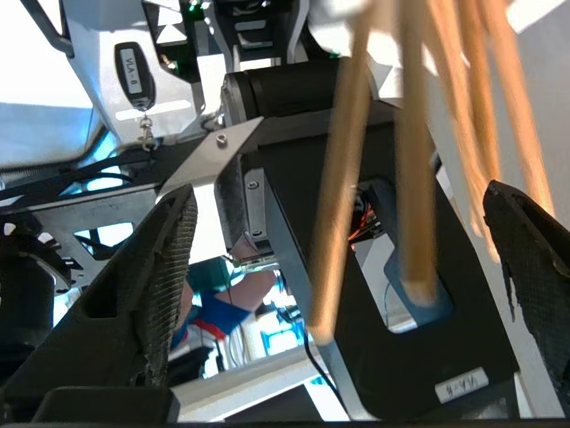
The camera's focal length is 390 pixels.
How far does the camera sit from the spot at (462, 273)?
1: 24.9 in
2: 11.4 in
2

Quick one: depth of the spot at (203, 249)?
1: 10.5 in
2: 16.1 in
2

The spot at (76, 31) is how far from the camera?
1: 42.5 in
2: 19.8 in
2

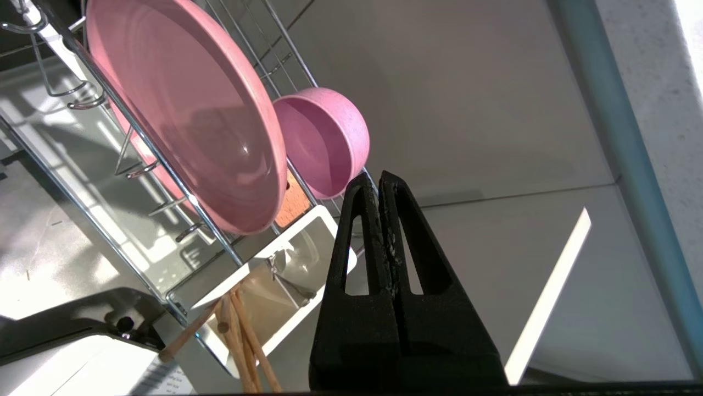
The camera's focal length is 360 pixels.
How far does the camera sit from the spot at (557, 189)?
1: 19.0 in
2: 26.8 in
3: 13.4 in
3

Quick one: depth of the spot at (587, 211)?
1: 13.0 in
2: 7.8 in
1

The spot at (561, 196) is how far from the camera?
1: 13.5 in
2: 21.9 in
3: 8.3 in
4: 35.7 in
1

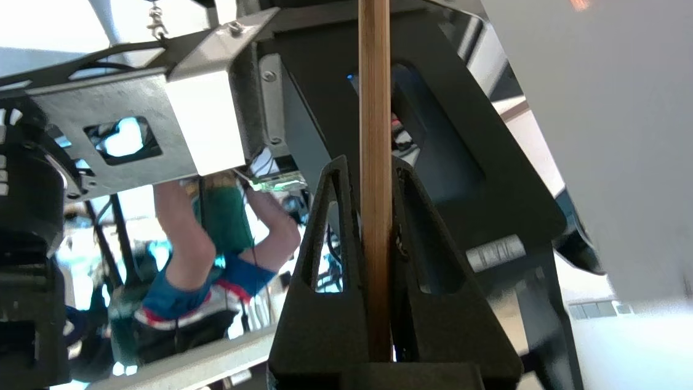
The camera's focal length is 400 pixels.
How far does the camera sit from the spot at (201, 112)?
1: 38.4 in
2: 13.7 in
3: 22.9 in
2

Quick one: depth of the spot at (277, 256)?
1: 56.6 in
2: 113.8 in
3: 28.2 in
1

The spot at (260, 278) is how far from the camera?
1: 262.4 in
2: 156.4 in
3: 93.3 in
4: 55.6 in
4

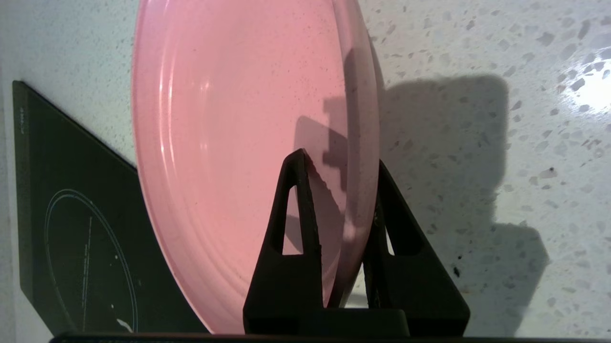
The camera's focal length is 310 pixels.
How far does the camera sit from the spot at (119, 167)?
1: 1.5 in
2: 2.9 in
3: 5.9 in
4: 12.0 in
4

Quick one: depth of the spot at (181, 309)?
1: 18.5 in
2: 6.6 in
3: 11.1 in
3

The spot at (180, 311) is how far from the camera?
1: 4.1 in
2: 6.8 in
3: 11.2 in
3

